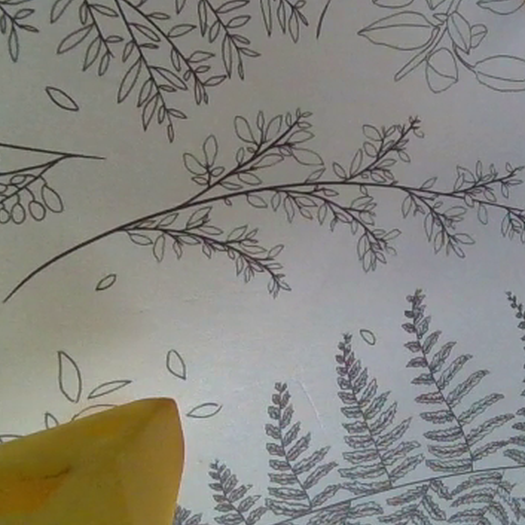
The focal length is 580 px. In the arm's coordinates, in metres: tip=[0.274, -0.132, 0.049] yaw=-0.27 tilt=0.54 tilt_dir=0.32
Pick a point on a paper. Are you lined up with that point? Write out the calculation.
Paper: pixel (158, 69)
Spot straight below the gripper: (285, 346)
Error right in the picture ~ -0.022 m
Error up in the picture ~ 0.058 m
Picture right, in the arm's axes = (cos(yaw), sin(yaw)) = (cos(-0.27), sin(-0.27)) = (0.964, -0.267)
Picture up, in the arm's axes = (-sin(yaw), cos(yaw)) = (0.267, 0.964)
Move = error right * picture right + error up * picture up = -0.022 * (0.964, -0.267) + 0.058 * (0.267, 0.964) = (-0.006, 0.062) m
Target = tip + move = (0.274, -0.132) + (-0.006, 0.062) = (0.268, -0.070) m
Length of the move = sqrt((-0.006)**2 + 0.062**2) = 0.062 m
Lined up (within 0.02 m)? 0.062 >= 0.02, so no
